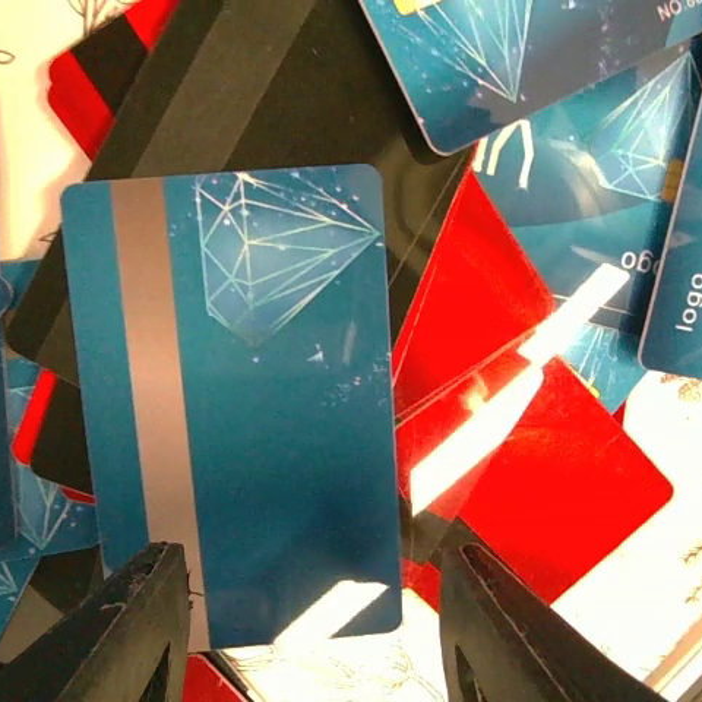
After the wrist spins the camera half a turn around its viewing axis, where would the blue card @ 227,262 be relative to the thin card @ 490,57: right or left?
right
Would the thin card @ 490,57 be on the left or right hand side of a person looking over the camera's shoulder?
right
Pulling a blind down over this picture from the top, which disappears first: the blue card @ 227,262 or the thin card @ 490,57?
the thin card
